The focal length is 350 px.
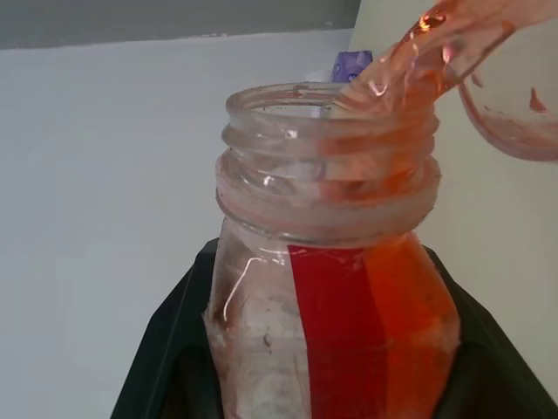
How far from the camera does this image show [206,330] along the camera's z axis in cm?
6.3

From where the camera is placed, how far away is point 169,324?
6.5cm

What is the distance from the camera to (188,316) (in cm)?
6.5

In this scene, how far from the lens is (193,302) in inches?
2.65

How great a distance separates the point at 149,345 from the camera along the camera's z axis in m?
0.063

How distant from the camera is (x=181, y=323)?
0.210ft

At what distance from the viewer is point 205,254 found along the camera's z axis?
2.89 inches

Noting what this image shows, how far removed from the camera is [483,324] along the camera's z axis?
0.069 metres
